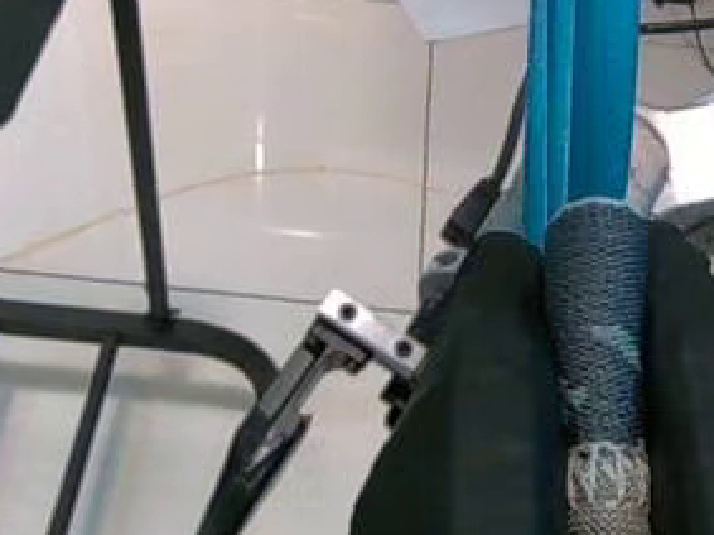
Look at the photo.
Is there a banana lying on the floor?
No, there isn't.
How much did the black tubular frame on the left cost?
The photo can't show what the frame cost, so I can't tell.
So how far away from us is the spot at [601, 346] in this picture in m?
0.080
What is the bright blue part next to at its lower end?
Its lower end is next to a grey-blue piece with a woven or mesh-like texture.
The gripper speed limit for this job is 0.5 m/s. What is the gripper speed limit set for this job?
The gripper speed limit is 0.5 m/s.
